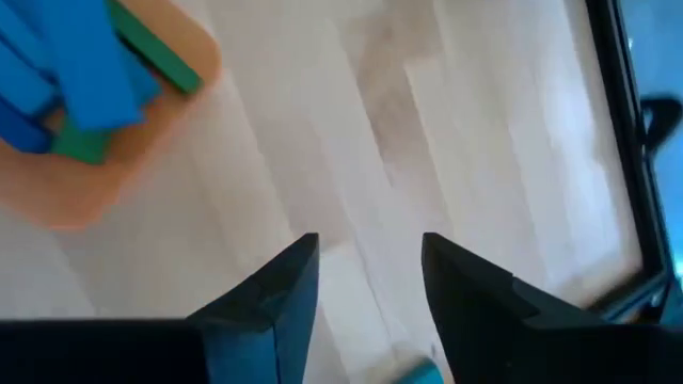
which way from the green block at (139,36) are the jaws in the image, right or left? right
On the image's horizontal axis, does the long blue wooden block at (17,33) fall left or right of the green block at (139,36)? left
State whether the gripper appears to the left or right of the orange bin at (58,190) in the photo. right
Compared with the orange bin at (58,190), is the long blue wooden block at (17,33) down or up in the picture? up
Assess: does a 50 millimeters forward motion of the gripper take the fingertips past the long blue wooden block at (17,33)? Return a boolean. False
